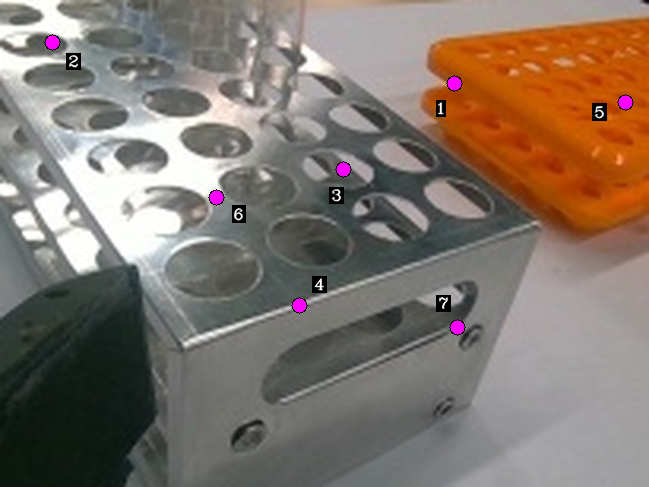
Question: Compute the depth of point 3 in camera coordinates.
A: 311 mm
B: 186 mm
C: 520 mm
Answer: B

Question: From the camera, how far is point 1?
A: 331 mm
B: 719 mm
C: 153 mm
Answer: A

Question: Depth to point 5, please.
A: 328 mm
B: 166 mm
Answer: A

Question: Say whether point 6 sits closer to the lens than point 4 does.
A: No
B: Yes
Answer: A

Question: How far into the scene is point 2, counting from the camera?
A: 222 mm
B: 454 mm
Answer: A

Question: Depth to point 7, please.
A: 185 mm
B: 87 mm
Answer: A

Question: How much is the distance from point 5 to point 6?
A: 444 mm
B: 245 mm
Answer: B

